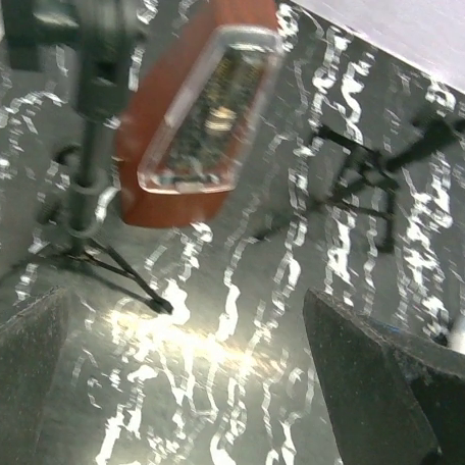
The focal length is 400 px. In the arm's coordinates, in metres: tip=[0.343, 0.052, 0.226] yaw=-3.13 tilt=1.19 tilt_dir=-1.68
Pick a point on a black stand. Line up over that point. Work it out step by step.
Black stand: pixel (107, 28)
Going straight down, the gripper lands at: (117, 338)
Offset right in the picture ~ -0.039 m
Offset up in the picture ~ 0.056 m
Picture right, in the arm's axes = (cos(yaw), sin(yaw)) = (cos(-3.13), sin(-3.13)) = (-1.000, -0.012)
Picture up, in the arm's axes = (-sin(yaw), cos(yaw)) = (0.012, -1.000)
Move = offset right * picture right + offset up * picture up = -0.039 * (-1.000, -0.012) + 0.056 * (0.012, -1.000) = (0.040, -0.056) m
Target = tip + move = (0.343, 0.052) + (0.040, -0.056) = (0.383, -0.004) m
Length of the move = sqrt(0.040**2 + (-0.056)**2) = 0.069 m
Lined up to begin with (within 0.02 m)? 0.069 >= 0.02, so no
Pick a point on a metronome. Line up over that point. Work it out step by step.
Metronome: pixel (184, 138)
Going straight down, the gripper lands at: (117, 338)
Offset right in the picture ~ 0.023 m
Offset up in the picture ~ 0.125 m
Picture right, in the arm's axes = (cos(yaw), sin(yaw)) = (cos(-3.13), sin(-3.13)) = (-1.000, -0.012)
Picture up, in the arm's axes = (-sin(yaw), cos(yaw)) = (0.012, -1.000)
Move = offset right * picture right + offset up * picture up = 0.023 * (-1.000, -0.012) + 0.125 * (0.012, -1.000) = (-0.021, -0.125) m
Target = tip + move = (0.343, 0.052) + (-0.021, -0.125) = (0.322, -0.073) m
Length of the move = sqrt((-0.021)**2 + (-0.125)**2) = 0.127 m
Lined up to begin with (within 0.02 m)? 0.127 >= 0.02, so no
